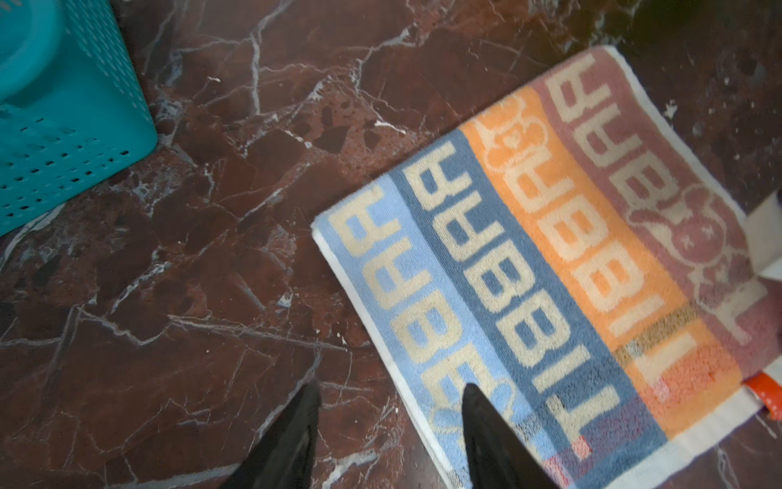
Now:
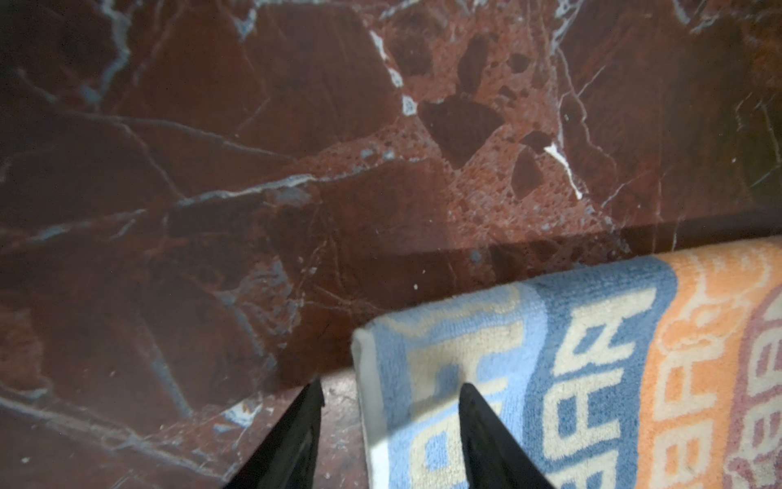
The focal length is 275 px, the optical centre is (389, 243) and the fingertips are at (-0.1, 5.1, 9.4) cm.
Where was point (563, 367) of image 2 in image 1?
[431, 203]
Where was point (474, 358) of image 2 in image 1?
[363, 211]
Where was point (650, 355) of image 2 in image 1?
[490, 176]
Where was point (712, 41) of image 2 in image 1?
[433, 41]
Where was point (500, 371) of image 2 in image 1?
[387, 216]
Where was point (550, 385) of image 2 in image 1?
[431, 218]
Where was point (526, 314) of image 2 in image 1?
[378, 181]
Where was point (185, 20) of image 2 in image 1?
[227, 163]
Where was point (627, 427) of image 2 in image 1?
[507, 223]
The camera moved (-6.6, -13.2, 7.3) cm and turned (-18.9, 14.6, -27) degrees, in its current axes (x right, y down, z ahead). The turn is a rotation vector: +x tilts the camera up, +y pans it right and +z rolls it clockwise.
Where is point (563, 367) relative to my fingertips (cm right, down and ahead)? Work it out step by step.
In image 1: (431, 203)
Lens distortion: small
With the camera's turn undone = (431, 203) rotated by (18.9, -14.6, 27) degrees = (400, 116)
Shift in y = 116 - 367 = -251 px
Pixels from centre = 116 - 243 = -127 px
Depth = (focal length · move down - pixels from centre · move ahead) / shift = (275 · (-13.2) - (-127) · 7.3) / (-251) = (-3630 - (-927.1)) / (-251) = -2702.9 / (-251) = 10.8 cm
Right of the camera ≈ 6.9 cm
Down from the camera ≈ 4.6 cm
Offset = (right, down, depth) - fingertips = (6.9, 4.6, 10.8) - (-0.1, 5.1, 9.4) = (7.0, -0.5, 1.4) cm
Between the fingers? no
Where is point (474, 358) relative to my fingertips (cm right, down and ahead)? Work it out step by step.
In image 1: (363, 211)
Lens distortion: small
With the camera's turn undone = (363, 211) rotated by (18.9, -14.6, 27) degrees = (329, 82)
Shift in y = 82 - 358 = -276 px
Pixels from centre = 82 - 243 = -161 px
Depth = (focal length · move down - pixels from centre · move ahead) / shift = (275 · (-13.2) - (-161) · 7.3) / (-276) = (-3630 - (-1175.3)) / (-276) = -2454.7 / (-276) = 8.9 cm
Right of the camera ≈ 2.7 cm
Down from the camera ≈ 3.5 cm
Offset = (right, down, depth) - fingertips = (2.7, 3.5, 8.9) - (-0.1, 5.1, 9.4) = (2.8, -1.6, -0.5) cm
Between the fingers? maybe
